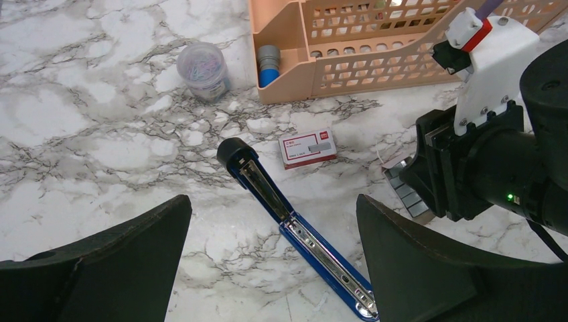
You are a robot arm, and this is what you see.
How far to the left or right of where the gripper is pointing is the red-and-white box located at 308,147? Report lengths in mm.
Right: 36 mm
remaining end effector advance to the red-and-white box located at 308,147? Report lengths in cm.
~16.9 cm
